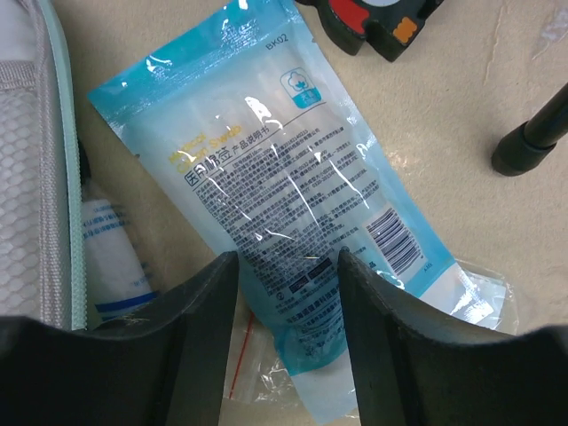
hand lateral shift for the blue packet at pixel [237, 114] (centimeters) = left: 2
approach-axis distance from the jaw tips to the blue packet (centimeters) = 4
